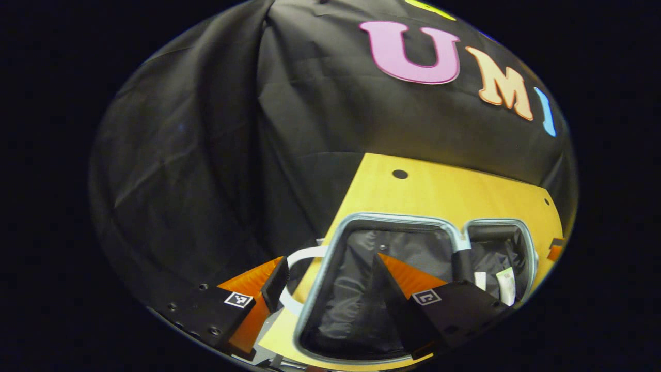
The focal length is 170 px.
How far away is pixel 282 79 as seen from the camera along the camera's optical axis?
1.499 ft

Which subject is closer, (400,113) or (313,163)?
(400,113)

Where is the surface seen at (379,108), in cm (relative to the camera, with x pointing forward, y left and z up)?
(47.2, -16.4, 30.8)

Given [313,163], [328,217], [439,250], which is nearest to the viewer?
[439,250]

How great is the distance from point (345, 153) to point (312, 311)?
0.599 metres

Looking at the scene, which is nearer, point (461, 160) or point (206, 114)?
point (206, 114)

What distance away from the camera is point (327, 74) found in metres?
0.429

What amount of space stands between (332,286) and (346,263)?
0.051 meters

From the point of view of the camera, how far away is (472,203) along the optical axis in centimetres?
35.7

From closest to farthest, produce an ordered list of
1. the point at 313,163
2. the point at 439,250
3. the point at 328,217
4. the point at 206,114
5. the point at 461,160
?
1. the point at 439,250
2. the point at 206,114
3. the point at 461,160
4. the point at 313,163
5. the point at 328,217

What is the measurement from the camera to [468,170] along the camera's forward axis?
1.585 feet

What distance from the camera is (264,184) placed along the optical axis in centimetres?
63.2

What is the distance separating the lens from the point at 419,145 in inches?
20.35

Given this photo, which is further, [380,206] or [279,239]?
[279,239]

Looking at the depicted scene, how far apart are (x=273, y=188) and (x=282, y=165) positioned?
122mm

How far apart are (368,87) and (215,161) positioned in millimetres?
533

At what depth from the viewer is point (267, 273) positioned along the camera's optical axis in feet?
0.324

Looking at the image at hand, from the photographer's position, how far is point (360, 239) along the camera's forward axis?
11.17 inches

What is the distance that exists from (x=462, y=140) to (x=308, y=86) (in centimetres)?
59.1

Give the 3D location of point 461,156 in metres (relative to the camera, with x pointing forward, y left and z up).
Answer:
(0.465, -0.494, 0.141)

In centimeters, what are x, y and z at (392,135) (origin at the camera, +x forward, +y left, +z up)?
(52.9, -21.9, 22.1)

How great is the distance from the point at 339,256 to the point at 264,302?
0.625 ft

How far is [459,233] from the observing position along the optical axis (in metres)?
0.228
